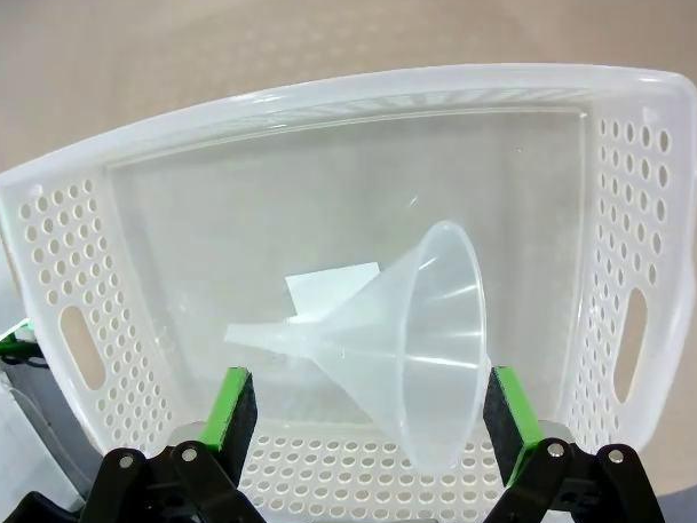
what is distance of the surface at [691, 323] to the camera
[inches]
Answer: 7.3 in
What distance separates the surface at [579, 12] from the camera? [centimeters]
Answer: 14.3 cm
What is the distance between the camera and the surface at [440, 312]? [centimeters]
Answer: 21.1 cm
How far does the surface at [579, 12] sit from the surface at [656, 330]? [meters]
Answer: 0.142 m
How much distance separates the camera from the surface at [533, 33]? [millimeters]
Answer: 152 mm
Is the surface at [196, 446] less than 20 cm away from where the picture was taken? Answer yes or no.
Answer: yes
